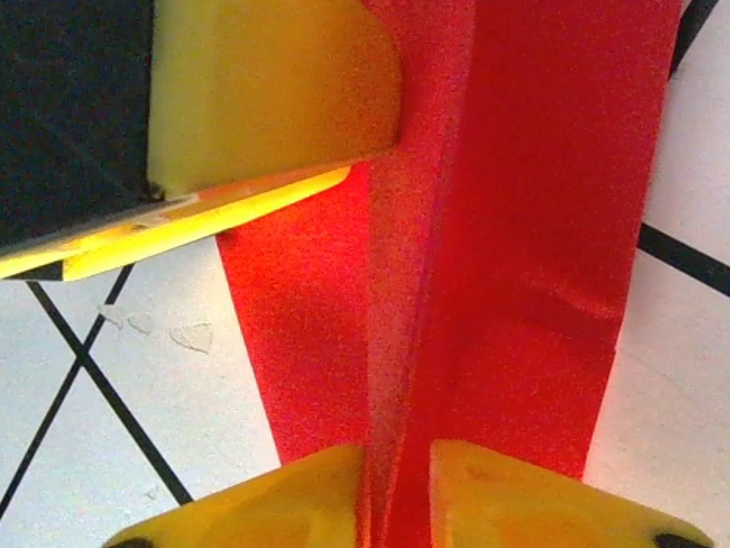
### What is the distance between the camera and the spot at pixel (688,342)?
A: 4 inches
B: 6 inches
A

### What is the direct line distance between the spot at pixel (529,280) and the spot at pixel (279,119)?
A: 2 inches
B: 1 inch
A

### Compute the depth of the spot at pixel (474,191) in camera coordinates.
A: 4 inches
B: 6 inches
A

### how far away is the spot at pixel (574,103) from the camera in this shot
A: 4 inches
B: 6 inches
A

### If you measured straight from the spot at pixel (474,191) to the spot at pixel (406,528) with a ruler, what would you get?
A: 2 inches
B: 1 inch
A

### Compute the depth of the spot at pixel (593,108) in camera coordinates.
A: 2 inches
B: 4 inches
B

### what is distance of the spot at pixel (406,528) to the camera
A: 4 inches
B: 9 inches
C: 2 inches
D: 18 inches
A

